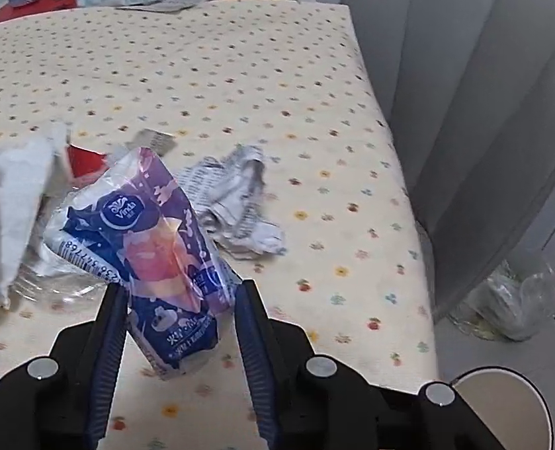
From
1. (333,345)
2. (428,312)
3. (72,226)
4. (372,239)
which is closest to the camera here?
(72,226)

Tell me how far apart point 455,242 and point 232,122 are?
1.378 ft

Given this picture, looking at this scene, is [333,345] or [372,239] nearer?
[333,345]

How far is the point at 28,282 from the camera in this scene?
213mm

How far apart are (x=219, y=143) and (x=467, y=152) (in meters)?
0.437

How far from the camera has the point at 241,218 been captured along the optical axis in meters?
0.221

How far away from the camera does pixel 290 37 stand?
0.478 meters

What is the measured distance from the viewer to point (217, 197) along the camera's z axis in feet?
0.711

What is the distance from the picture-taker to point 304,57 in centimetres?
43.8

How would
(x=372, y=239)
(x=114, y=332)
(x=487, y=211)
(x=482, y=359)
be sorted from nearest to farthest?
(x=114, y=332) < (x=372, y=239) < (x=487, y=211) < (x=482, y=359)

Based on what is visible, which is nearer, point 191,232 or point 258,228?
point 191,232

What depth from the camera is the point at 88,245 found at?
0.378 feet

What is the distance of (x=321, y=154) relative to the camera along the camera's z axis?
317 millimetres

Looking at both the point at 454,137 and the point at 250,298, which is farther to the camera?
the point at 454,137

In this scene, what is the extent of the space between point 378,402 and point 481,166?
1.843 feet

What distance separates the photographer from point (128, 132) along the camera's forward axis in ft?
1.049

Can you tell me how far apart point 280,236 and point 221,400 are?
0.327 feet

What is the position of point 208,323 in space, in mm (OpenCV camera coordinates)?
(-21, 32, 129)

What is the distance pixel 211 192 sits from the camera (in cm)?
22.6

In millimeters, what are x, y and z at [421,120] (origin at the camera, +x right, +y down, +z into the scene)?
(253, -169, 654)

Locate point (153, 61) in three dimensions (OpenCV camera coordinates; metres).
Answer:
(-0.134, -0.184, 0.414)

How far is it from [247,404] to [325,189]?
16.0 centimetres

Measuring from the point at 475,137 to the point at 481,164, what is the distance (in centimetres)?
4.3
